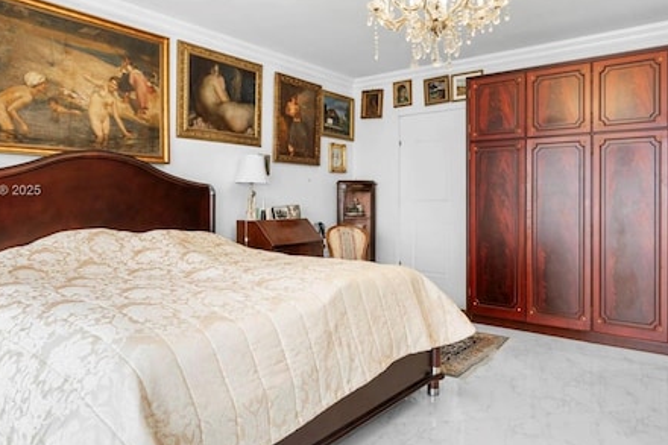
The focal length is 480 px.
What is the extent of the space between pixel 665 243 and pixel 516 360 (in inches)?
53.9

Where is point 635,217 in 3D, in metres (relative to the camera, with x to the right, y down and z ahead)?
(2.26, -0.04, 3.63)

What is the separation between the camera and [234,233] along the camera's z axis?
4.47 meters

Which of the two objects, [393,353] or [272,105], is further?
[272,105]

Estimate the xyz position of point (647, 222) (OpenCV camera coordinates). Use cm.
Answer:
(232, -1, 359)

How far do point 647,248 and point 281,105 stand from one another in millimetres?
3417

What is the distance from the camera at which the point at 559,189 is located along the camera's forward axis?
12.9 ft

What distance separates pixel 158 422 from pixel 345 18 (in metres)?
3.32

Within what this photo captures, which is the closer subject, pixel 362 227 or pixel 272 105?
pixel 272 105

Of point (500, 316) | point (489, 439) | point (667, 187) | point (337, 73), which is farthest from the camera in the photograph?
point (337, 73)

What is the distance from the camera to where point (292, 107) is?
16.4 ft

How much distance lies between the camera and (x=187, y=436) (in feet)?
4.85

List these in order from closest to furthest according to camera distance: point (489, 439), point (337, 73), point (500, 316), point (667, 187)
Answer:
point (489, 439), point (667, 187), point (500, 316), point (337, 73)

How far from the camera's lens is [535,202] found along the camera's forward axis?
404cm

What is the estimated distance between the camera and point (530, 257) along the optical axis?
4.06 meters

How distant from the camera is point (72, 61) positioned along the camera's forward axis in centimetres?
324

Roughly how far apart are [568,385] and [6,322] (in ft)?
9.97

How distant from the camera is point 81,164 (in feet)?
10.5

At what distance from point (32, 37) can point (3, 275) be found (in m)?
1.63

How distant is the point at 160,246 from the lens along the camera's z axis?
3155mm

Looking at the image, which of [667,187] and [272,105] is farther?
[272,105]

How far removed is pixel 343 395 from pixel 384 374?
48 centimetres

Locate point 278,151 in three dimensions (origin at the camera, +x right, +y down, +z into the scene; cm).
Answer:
(-57, -73, 488)
